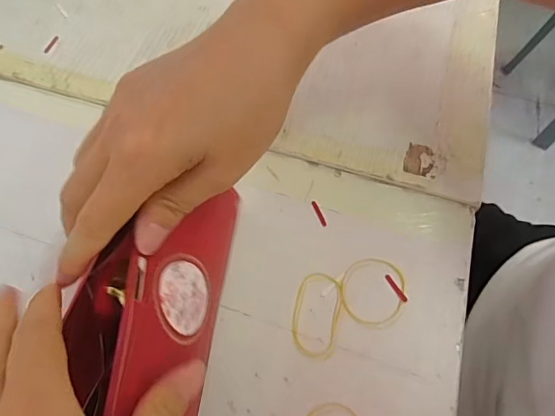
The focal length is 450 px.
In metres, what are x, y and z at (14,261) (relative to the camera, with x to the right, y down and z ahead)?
(-0.162, 0.033, 0.270)

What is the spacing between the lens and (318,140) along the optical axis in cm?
32.4

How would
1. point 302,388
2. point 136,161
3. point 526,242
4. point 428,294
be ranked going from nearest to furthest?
point 136,161
point 302,388
point 428,294
point 526,242

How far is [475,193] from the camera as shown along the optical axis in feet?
1.030

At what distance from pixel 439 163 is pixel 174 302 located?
211 mm

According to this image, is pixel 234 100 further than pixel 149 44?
No

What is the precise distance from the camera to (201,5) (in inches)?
14.34

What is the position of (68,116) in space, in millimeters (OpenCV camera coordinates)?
(-154, -68, 321)

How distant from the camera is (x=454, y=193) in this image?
31.3 cm

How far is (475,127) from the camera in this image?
1.116 feet

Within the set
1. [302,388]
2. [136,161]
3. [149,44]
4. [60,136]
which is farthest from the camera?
[149,44]

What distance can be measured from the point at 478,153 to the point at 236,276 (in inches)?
7.69

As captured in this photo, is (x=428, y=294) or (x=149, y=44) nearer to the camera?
(x=428, y=294)

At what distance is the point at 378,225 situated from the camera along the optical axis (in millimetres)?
299

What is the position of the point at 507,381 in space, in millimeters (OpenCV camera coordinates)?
(154, 117, 323)

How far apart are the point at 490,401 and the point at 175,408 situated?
0.256 m

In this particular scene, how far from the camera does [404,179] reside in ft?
1.035

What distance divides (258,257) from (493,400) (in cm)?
20.0

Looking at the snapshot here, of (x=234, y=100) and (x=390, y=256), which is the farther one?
(x=390, y=256)

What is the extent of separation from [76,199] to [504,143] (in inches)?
52.11

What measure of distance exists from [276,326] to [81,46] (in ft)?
0.875

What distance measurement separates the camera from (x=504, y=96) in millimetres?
1381

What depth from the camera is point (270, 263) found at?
0.933ft
